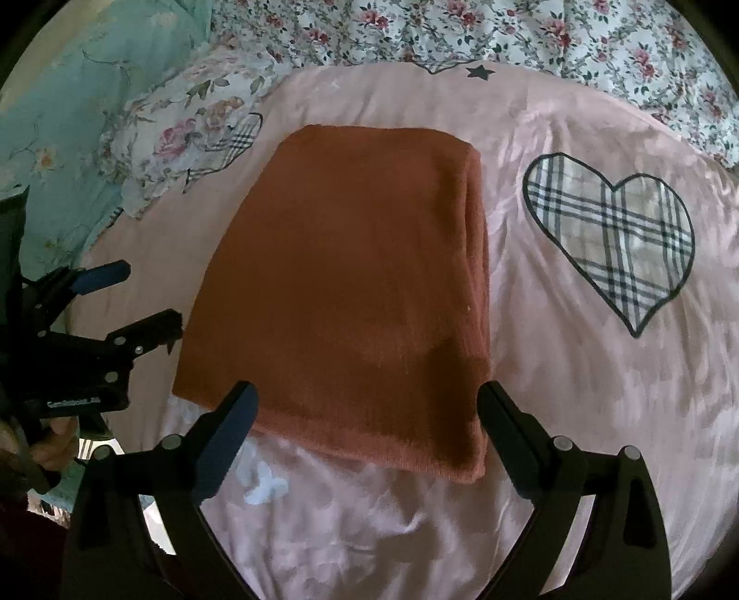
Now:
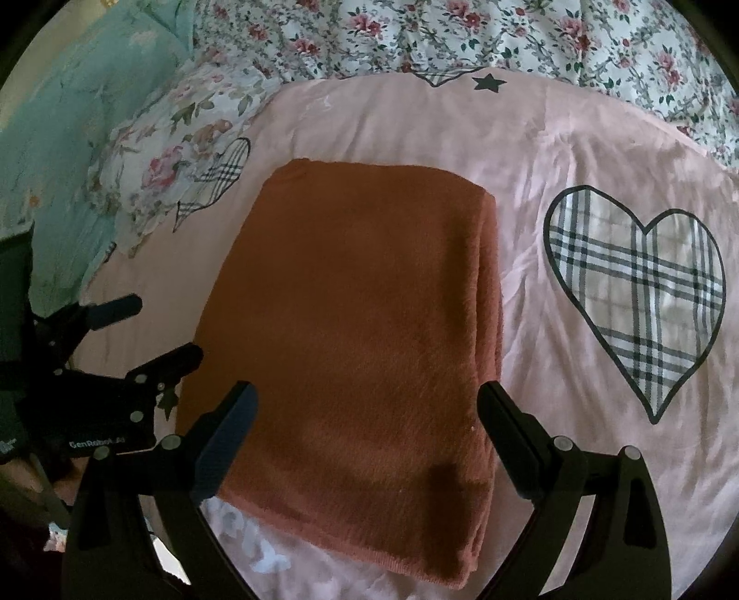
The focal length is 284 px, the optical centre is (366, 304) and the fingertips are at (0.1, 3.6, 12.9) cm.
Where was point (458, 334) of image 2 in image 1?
[453, 239]
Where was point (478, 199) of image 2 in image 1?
[466, 151]
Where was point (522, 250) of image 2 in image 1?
[503, 197]
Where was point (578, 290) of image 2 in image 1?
[554, 229]
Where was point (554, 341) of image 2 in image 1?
[534, 265]
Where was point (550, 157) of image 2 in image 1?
[529, 130]
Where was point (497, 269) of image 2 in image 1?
[482, 207]
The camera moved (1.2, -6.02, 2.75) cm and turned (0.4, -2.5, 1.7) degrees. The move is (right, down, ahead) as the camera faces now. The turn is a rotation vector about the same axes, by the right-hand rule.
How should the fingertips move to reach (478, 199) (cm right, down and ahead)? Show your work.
Match in image 1: (466, 151)
Lens distortion: too large to triangulate
Estimated depth ≈ 17.5 cm
Right of the camera ≈ 7.7 cm
Down from the camera ≈ -7.2 cm
Offset = (right, down, depth) − fingertips = (7.7, -7.2, 17.5) − (0.1, 3.6, 12.9) = (7.6, -10.8, 4.6) cm
Between the fingers? no
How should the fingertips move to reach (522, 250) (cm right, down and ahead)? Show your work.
Match in image 1: (503, 197)
Lens distortion: too large to triangulate
Estimated depth ≈ 20.0 cm
Right of the camera ≈ 12.4 cm
Down from the camera ≈ -4.3 cm
Offset = (right, down, depth) − fingertips = (12.4, -4.3, 20.0) − (0.1, 3.6, 12.9) = (12.3, -7.9, 7.1) cm
Between the fingers? no
